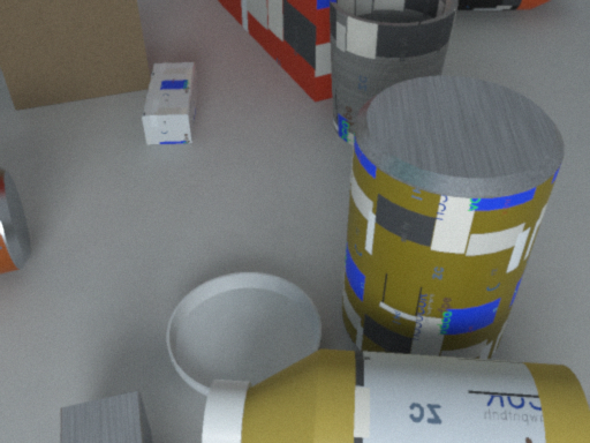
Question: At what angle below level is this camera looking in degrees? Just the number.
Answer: 42

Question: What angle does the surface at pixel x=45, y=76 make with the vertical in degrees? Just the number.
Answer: 0

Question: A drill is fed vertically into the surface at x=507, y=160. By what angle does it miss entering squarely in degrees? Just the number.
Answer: 0

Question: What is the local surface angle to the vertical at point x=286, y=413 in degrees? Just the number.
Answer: 53

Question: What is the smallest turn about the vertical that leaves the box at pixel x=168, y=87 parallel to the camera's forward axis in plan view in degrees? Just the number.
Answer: 3

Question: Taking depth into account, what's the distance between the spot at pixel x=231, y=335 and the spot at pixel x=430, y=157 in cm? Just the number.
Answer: 13.1

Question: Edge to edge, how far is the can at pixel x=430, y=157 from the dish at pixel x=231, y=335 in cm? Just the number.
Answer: 1.1

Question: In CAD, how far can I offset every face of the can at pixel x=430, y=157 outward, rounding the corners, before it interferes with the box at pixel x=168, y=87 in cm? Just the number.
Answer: 15.4

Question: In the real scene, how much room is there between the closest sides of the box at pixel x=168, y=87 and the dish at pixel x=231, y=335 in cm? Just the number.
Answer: 13.0

